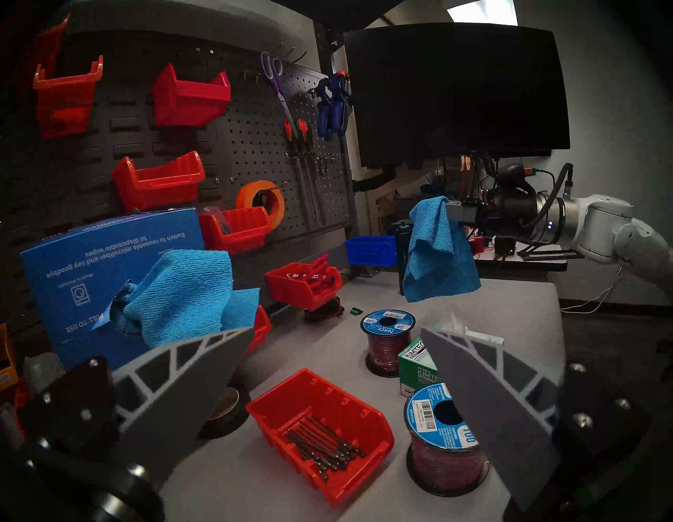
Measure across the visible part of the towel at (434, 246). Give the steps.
Real span ≈ 17.0 cm
Edge pixels: (426, 199), (443, 295)
Span in the image = √((443 − 426)² + (295 − 199)²) = 97 px
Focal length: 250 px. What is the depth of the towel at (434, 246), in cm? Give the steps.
Depth = focal length × real span ÷ span in the image = 250 × 17.0 ÷ 97 = 43.8 cm
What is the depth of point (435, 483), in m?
0.23
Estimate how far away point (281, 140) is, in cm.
67.7
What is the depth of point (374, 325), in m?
0.46
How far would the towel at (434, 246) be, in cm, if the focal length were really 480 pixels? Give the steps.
Depth = focal length × real span ÷ span in the image = 480 × 17.0 ÷ 97 = 84.1 cm
